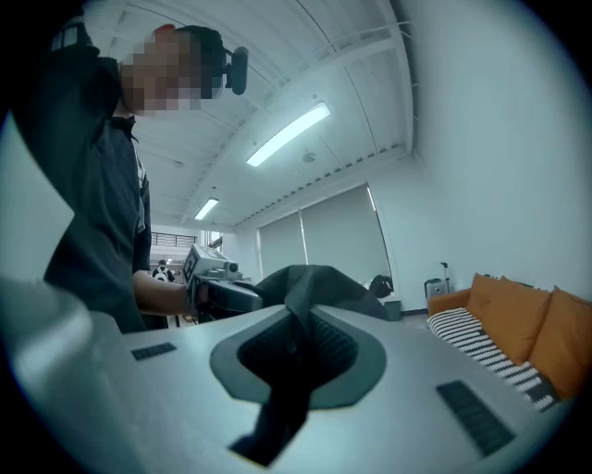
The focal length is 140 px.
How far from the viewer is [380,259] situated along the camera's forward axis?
2289 millimetres

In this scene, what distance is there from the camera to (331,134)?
1.81 metres

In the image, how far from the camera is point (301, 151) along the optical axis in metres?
2.09

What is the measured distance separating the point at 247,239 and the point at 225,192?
2.01 meters

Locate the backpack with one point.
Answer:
(310,282)

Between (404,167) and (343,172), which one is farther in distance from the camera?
(343,172)

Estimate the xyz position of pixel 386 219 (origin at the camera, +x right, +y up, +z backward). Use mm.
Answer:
(1493, 240, -2167)

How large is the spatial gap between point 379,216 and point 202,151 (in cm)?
306.5

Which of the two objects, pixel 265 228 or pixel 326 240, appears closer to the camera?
pixel 326 240

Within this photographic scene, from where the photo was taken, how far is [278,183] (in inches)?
114.25

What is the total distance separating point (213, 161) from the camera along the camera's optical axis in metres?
1.91

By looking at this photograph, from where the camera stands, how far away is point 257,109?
127.7 centimetres

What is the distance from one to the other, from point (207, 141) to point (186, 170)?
793 mm

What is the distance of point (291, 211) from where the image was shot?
360.1cm

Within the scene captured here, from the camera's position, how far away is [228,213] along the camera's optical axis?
382.4cm

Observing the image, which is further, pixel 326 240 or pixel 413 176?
pixel 326 240

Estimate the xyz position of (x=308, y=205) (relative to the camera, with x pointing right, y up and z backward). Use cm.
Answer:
(22.7, 69.7, -333.1)

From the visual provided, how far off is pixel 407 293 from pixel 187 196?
464.3 cm
